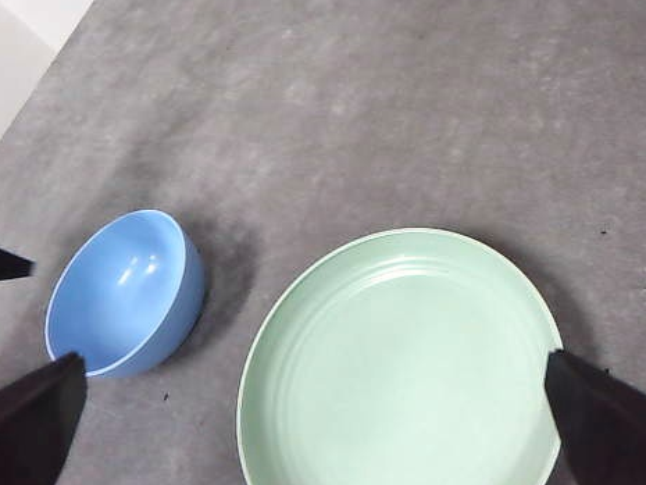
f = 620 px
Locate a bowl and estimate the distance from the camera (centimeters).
(125, 292), 52.6 cm
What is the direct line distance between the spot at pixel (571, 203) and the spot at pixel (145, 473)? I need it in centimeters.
33.6
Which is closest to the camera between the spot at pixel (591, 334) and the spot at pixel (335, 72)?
spot at pixel (591, 334)
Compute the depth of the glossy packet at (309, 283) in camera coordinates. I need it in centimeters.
No glossy packet visible
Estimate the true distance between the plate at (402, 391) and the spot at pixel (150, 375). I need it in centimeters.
21.2
